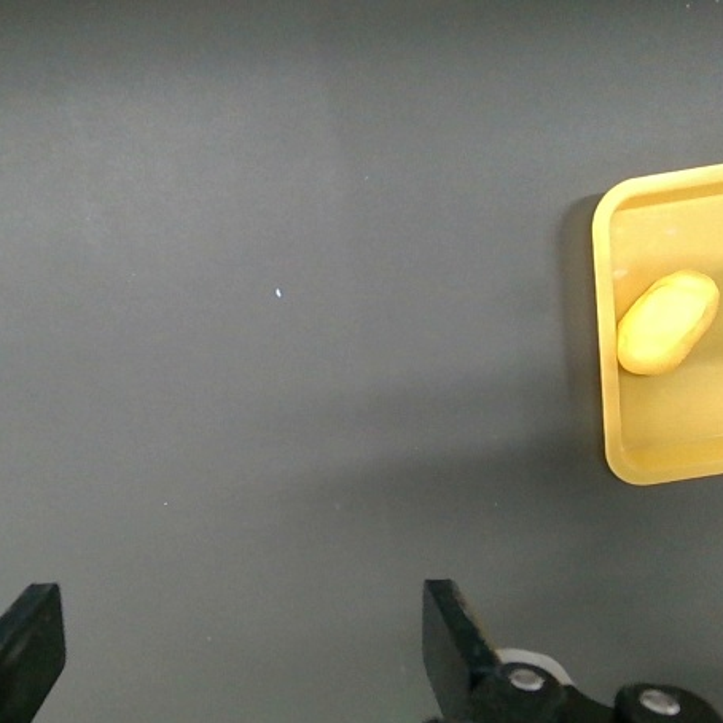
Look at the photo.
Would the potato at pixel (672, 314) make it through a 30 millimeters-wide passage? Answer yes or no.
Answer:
No.
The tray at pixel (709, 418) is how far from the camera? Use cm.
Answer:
55.1 centimeters.
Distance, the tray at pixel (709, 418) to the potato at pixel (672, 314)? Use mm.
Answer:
134 millimeters.
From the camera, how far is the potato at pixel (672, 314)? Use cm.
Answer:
48.2 centimeters.
